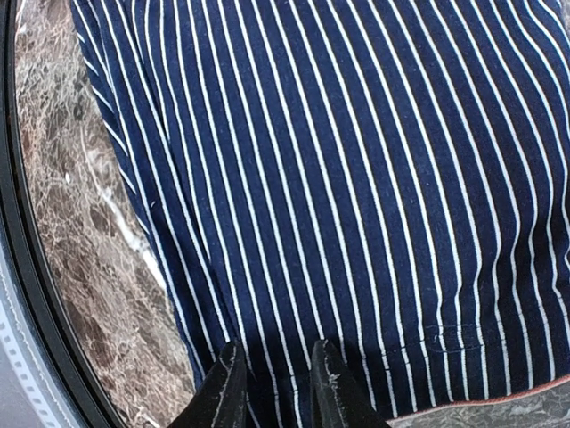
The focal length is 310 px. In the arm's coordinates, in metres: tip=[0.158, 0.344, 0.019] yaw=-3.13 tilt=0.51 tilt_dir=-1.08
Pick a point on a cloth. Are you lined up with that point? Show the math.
Cloth: at (345, 167)
Going straight down, the gripper lands at: (282, 361)
Error right in the picture ≈ 0.022 m
Error up in the picture ≈ 0.067 m
Picture right, in the arm's axes = (cos(yaw), sin(yaw)) = (cos(-3.13), sin(-3.13)) = (-1.000, -0.012)
Picture up, in the arm's axes = (-sin(yaw), cos(yaw)) = (0.012, -1.000)
Move = error right * picture right + error up * picture up = 0.022 * (-1.000, -0.012) + 0.067 * (0.012, -1.000) = (-0.021, -0.067) m
New position = tip + move = (0.158, 0.344) + (-0.021, -0.067) = (0.137, 0.277) m
Distance to move = sqrt((-0.021)^2 + (-0.067)^2) = 0.070 m
Lined up (within 0.02 m)? 0.070 >= 0.02, so no
